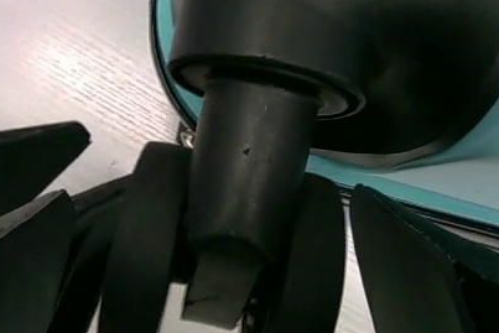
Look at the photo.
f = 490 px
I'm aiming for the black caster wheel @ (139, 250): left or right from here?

left

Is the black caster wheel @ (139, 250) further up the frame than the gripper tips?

no

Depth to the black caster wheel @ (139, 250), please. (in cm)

11.8 cm

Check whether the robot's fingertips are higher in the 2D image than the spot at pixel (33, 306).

yes

